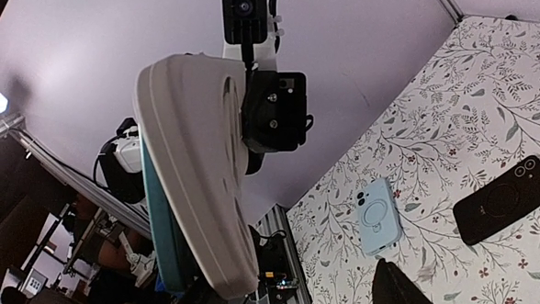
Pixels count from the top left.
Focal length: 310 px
how far is the dark phone at (519, 190) away from the gripper tips
39.5 centimetres

